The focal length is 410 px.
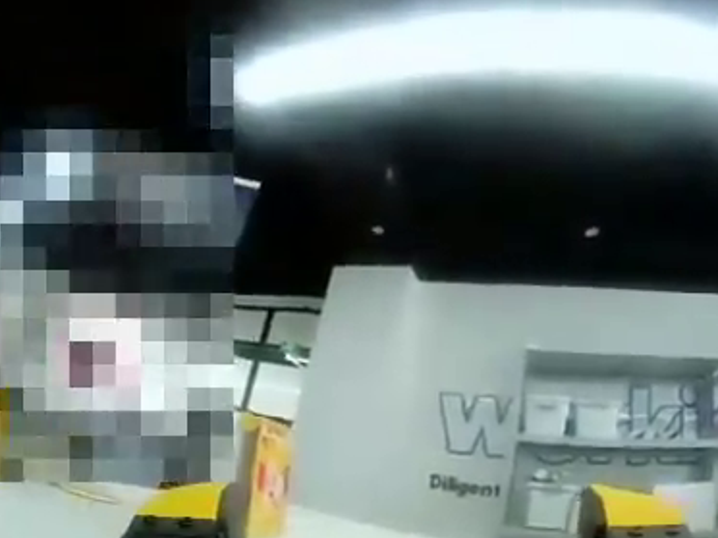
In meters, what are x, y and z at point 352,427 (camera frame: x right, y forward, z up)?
(-0.070, 2.875, -1.174)

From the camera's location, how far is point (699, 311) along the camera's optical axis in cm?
241.4

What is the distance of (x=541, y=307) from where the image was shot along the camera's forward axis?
2928 millimetres

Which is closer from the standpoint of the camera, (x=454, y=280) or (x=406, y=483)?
(x=406, y=483)

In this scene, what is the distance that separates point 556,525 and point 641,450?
0.914 metres

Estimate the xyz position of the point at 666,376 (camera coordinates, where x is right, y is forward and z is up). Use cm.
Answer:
(220.9, 225.0, -76.5)

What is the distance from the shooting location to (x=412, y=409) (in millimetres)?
2806

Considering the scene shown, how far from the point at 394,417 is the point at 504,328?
107.1 cm

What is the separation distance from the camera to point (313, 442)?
2.898 metres

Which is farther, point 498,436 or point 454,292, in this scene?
point 454,292

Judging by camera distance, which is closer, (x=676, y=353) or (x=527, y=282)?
(x=676, y=353)

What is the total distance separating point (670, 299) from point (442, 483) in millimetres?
2316

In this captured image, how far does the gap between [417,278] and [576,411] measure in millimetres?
1694

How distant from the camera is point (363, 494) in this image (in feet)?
8.389

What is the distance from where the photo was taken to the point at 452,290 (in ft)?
10.684

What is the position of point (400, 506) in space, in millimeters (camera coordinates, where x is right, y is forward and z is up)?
(243, 2428, -1615)

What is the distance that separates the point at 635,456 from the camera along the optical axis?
2088 mm

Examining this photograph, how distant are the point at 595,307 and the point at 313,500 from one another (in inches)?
103.23

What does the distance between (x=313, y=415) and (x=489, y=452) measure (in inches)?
53.69

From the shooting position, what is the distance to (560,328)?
2.777 meters

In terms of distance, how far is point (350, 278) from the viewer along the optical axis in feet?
11.896
